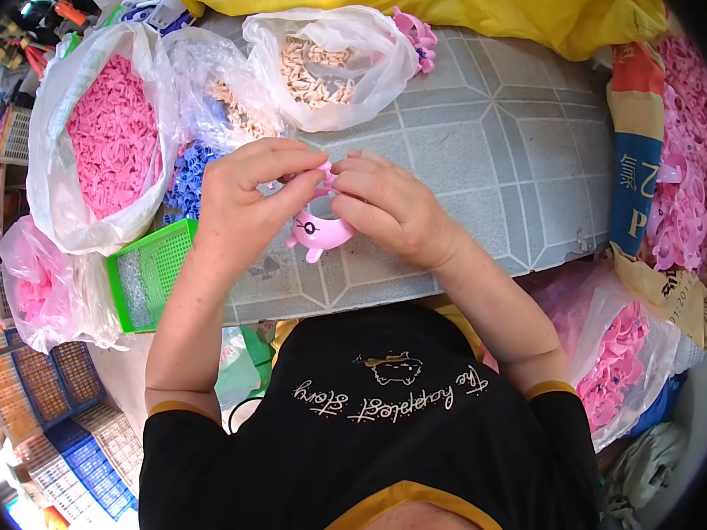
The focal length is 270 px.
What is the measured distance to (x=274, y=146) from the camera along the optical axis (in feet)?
0.64

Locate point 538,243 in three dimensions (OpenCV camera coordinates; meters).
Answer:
(0.250, -0.028, 0.303)

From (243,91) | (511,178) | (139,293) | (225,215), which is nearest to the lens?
(225,215)

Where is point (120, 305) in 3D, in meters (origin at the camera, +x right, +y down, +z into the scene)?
(-0.436, 0.081, 0.363)

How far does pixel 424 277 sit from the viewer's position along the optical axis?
1.081ft

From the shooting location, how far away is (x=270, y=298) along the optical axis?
0.35m

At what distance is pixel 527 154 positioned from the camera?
0.959 feet

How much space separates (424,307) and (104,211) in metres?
0.58

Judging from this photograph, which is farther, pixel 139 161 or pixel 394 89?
pixel 139 161

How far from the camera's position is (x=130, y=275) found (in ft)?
1.20

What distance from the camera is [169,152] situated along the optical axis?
29.6cm

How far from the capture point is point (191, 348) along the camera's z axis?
0.22m

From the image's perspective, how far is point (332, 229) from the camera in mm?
211

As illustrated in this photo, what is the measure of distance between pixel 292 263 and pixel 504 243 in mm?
277

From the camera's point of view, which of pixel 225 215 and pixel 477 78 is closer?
pixel 225 215

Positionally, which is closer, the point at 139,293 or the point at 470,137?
the point at 470,137

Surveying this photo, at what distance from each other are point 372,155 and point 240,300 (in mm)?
265

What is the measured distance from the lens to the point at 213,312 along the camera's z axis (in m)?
0.22

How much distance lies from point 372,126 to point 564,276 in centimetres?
47.5

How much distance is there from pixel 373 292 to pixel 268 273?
0.14 metres

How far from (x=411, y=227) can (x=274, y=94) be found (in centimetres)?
24.4

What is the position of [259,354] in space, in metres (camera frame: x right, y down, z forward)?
(-0.188, 0.182, 0.504)

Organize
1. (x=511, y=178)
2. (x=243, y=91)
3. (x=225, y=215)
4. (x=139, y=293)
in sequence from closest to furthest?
(x=225, y=215), (x=243, y=91), (x=511, y=178), (x=139, y=293)
